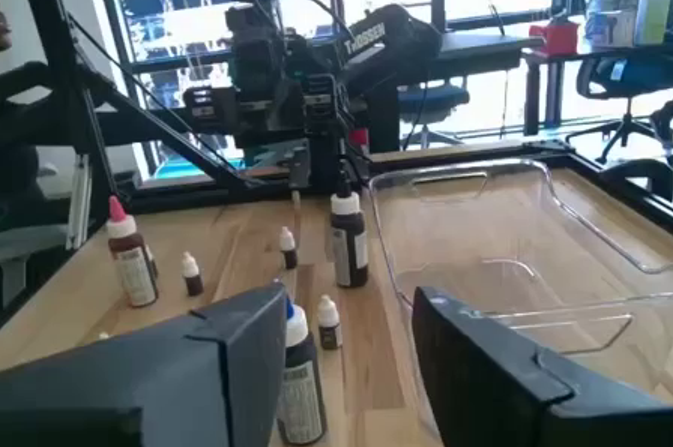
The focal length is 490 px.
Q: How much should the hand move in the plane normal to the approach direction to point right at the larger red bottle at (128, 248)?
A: 0.193 meters left / 0.142 meters down
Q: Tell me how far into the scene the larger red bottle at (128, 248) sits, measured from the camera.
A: approx. 0.492 meters
